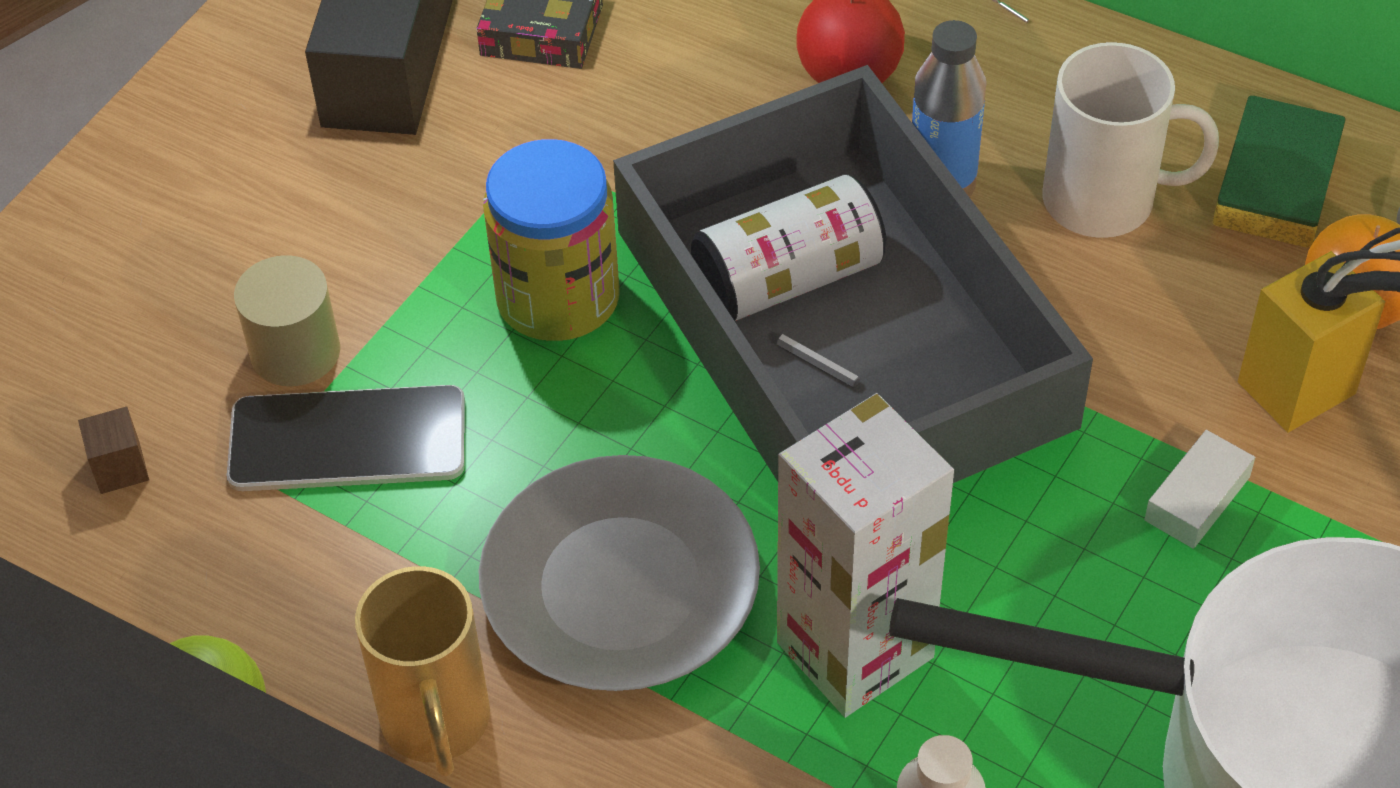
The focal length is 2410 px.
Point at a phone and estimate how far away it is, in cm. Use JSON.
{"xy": [347, 438], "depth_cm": 160.3}
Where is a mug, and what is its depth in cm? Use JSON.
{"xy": [429, 689], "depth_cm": 138.0}
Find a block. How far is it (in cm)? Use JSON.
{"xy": [1199, 488], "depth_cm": 154.5}
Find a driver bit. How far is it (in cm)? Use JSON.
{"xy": [818, 361], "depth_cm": 163.1}
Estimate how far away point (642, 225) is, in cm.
165.4
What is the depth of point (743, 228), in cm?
162.8
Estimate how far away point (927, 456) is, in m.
1.345
